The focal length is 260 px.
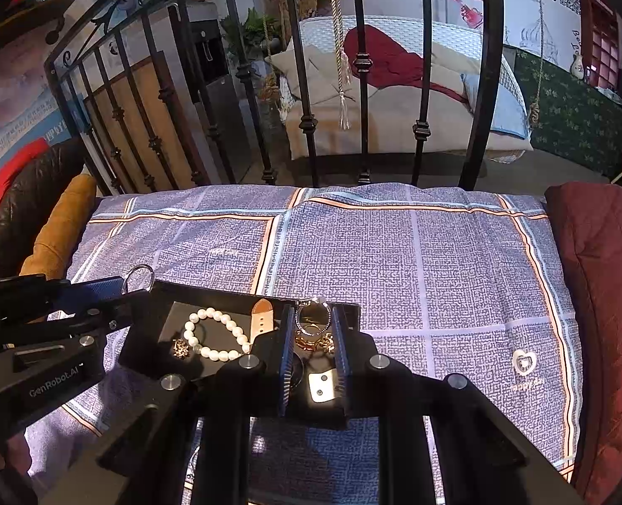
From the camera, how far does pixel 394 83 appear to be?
982 mm

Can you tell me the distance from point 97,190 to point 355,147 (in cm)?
107.3

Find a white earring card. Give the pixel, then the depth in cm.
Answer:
(322, 386), 18.3 cm

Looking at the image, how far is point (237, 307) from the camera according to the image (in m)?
0.224

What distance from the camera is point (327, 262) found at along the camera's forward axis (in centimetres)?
26.5

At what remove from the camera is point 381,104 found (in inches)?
35.60

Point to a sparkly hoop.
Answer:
(313,314)

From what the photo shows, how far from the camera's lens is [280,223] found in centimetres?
28.6

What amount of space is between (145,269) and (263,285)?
16.5 centimetres

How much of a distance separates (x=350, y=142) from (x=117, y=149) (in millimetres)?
847

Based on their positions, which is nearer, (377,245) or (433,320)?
(433,320)

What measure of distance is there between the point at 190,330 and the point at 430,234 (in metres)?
0.272

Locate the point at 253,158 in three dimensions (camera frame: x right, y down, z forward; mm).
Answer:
(-324, -532, 1365)

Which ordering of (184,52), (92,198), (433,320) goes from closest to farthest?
(433,320) < (92,198) < (184,52)

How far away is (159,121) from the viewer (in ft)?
1.744

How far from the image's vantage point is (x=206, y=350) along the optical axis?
0.208 meters

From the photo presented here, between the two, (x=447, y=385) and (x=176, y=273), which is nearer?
(x=447, y=385)

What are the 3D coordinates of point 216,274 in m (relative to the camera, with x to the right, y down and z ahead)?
(-0.105, 0.025, 0.270)

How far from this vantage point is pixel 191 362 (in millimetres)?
206
